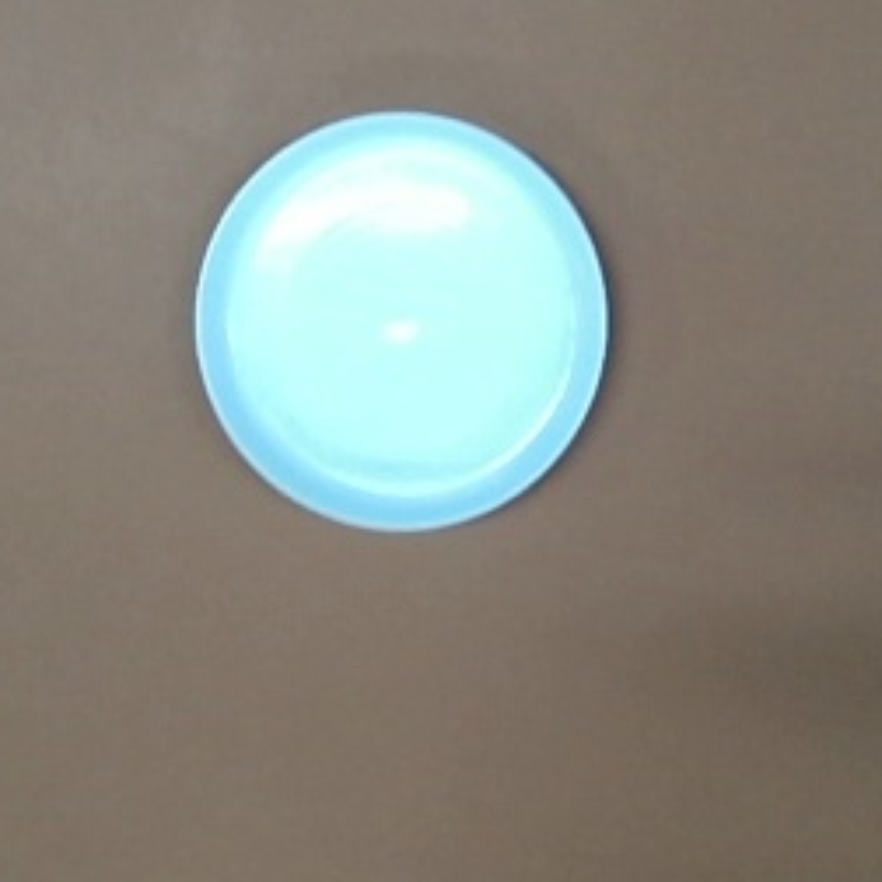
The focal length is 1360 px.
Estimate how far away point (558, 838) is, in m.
0.649
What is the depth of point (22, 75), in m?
0.627
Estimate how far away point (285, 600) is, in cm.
64.7
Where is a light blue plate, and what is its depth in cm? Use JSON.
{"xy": [400, 302], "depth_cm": 61.4}
